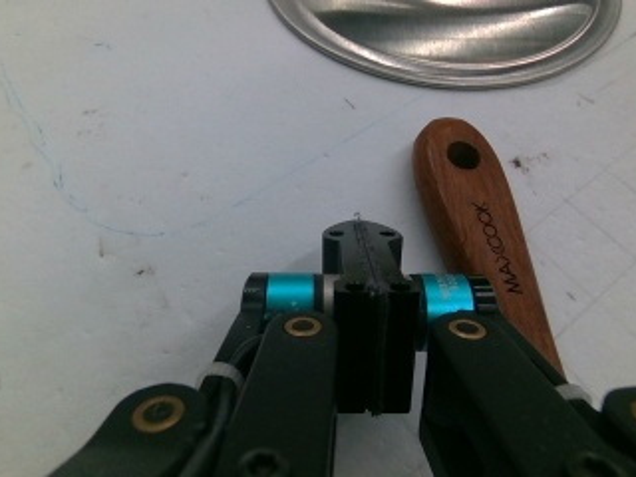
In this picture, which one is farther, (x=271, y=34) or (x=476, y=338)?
(x=271, y=34)

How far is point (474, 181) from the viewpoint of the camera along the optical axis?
11.9 cm

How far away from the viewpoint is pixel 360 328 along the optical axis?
7.3cm

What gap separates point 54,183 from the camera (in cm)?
12.9

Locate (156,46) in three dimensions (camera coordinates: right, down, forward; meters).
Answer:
(-0.061, -0.072, 0.161)

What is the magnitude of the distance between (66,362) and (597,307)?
133 millimetres

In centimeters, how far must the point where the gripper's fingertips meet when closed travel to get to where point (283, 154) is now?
4.5

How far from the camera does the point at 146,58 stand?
157mm

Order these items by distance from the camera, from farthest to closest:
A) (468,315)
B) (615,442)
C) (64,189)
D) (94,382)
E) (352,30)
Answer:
(352,30) > (64,189) > (94,382) > (468,315) > (615,442)

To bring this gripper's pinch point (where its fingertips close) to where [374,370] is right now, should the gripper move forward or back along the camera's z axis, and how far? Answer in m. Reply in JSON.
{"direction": "back", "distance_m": 0.041}

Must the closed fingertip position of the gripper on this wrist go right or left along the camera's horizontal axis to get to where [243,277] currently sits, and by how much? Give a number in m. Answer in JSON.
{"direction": "left", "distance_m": 0.029}

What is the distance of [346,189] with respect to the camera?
0.423 feet

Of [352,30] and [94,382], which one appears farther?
[352,30]

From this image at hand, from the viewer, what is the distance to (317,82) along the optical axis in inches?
5.98

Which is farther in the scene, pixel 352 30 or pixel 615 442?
pixel 352 30

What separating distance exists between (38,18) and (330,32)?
0.381ft

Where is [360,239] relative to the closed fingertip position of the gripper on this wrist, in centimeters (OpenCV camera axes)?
(0.0, -0.7, -2.3)

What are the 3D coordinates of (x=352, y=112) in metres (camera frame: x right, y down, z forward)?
(0.012, -0.042, 0.145)

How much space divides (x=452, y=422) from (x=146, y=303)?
0.262 feet

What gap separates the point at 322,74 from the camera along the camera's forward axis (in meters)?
0.154

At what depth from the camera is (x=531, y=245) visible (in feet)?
0.394

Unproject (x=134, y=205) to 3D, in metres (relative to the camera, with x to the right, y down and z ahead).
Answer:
(-0.054, -0.010, 0.125)

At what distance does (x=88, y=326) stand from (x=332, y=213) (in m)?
0.071

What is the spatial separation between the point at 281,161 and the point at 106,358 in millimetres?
73

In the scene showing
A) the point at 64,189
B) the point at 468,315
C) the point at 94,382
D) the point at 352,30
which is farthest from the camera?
the point at 352,30

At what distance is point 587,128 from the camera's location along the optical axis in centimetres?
14.2

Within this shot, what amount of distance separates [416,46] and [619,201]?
8.4 cm
